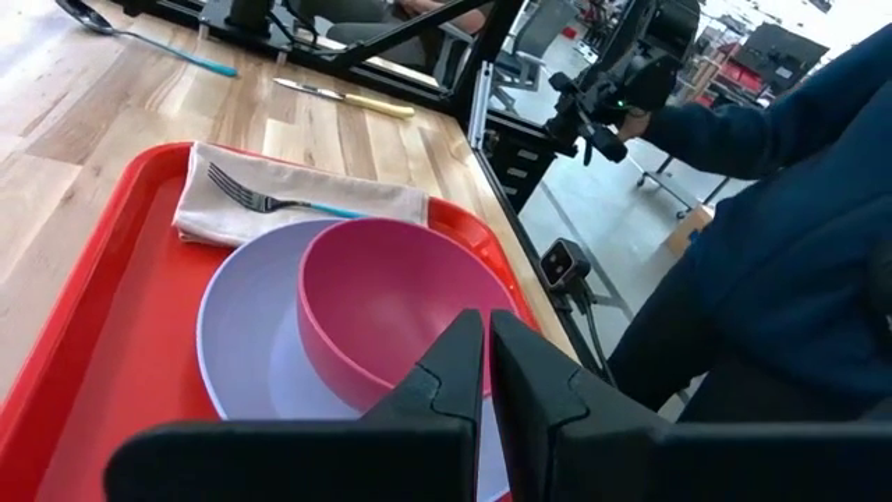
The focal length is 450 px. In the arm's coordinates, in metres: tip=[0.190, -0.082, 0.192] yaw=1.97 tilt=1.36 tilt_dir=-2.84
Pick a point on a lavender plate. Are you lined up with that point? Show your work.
Lavender plate: pixel (265, 385)
Where the gripper would land, going straight down: below the image
Gap right in the image ≈ -0.055 m
Gap up in the image ≈ 0.110 m
Image right, in the arm's axes = (cos(yaw), sin(yaw)) = (cos(1.97), sin(1.97)) = (-0.389, 0.921)
Image up, in the arm's axes = (-sin(yaw), cos(yaw)) = (-0.921, -0.389)
Move = gap right × image right + gap up × image up = -0.055 × (-0.389, 0.921) + 0.110 × (-0.921, -0.389) = (-0.080, -0.093) m
New position = tip + move = (0.190, -0.082) + (-0.080, -0.093) = (0.110, -0.175) m
Length of the move = √((-0.080)² + (-0.093)²) = 0.123 m
Lined up (within 0.02 m)? 0.123 ≥ 0.02, so no
